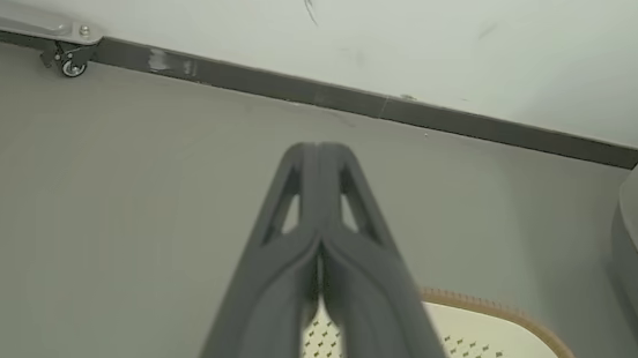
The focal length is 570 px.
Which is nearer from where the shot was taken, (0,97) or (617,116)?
(0,97)

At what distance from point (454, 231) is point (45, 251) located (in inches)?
20.53

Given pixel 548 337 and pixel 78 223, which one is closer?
pixel 548 337

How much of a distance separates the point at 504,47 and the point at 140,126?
0.558 metres

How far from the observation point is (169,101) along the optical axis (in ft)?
2.827

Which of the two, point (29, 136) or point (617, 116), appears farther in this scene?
point (617, 116)

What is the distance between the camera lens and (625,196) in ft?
2.449

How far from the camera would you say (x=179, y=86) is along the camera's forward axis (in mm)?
888

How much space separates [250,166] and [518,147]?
0.472 metres

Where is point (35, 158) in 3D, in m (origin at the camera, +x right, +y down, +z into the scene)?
(-0.363, -0.026, 0.736)

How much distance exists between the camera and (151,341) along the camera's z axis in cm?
62.1

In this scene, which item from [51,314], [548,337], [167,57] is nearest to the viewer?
[548,337]

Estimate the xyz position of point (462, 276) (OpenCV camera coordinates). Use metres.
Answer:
(0.188, 0.125, 0.768)

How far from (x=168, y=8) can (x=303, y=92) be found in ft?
0.821

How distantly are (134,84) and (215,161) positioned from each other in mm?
193

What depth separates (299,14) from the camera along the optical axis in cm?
82.3

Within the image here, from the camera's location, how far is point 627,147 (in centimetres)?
99.7

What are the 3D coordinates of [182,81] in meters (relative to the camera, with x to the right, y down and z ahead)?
(-0.218, -0.155, 0.897)

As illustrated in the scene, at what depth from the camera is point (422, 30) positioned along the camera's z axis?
0.837 metres

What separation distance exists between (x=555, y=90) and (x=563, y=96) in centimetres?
1.9

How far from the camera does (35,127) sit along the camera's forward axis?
770 millimetres

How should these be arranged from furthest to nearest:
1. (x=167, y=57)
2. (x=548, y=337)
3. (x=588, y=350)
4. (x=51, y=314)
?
1. (x=167, y=57)
2. (x=588, y=350)
3. (x=51, y=314)
4. (x=548, y=337)

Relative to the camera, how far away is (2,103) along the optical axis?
784 mm
